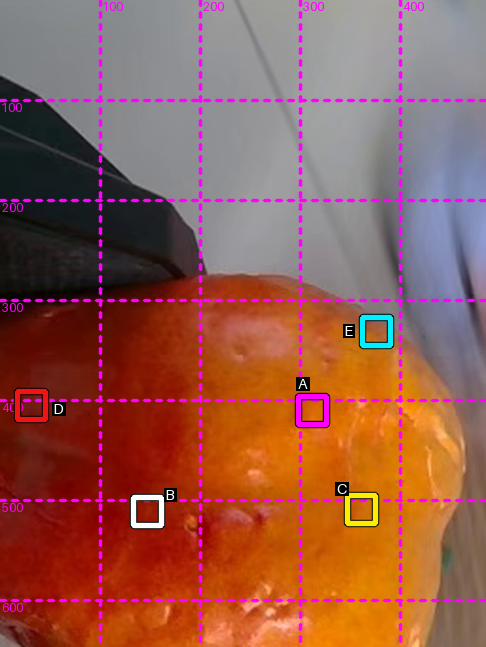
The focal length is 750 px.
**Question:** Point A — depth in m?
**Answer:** Measured from the camera, point A is 0.072 m away.

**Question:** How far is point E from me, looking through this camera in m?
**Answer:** The distance between the lens and point E is 0.082 m.

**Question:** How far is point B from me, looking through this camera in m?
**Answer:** From the look of it, point B is 0.068 m from the camera.

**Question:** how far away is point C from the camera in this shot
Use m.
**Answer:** Point C appears at a camera distance of 0.073 m.

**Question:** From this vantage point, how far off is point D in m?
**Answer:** Looking through the camera, point D is about 0.073 m away.

